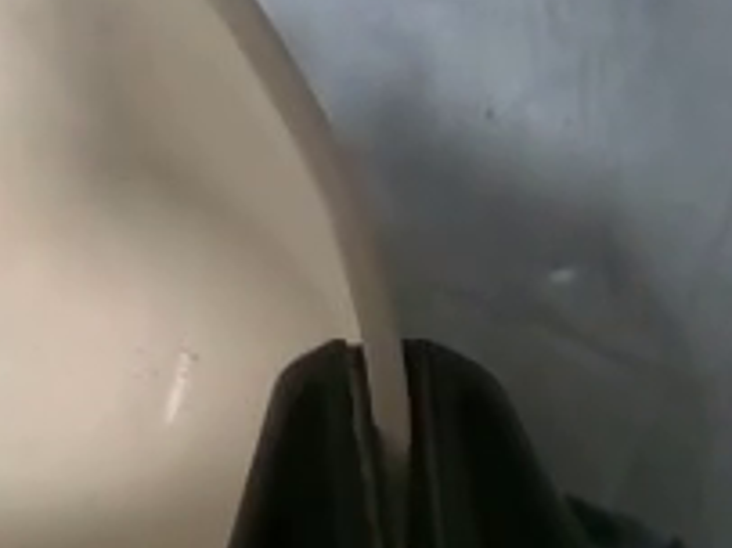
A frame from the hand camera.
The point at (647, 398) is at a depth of 643 millimetres.
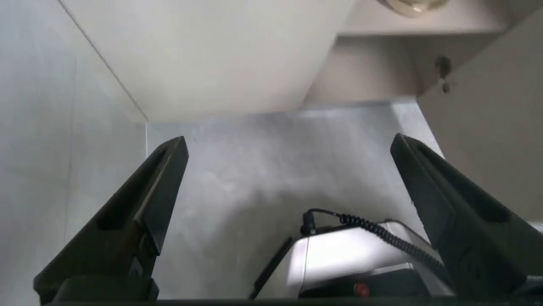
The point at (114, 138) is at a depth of 576 millimetres.
